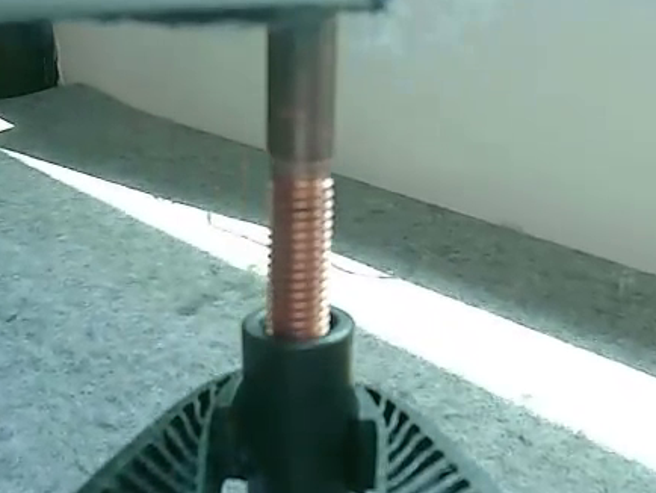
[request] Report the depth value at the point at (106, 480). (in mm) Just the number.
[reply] 92
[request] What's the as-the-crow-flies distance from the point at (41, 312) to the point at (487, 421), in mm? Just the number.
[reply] 247
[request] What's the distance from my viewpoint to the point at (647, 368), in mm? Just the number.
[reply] 364
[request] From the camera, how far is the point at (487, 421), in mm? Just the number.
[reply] 322
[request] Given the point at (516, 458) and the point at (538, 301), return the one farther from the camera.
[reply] point at (538, 301)
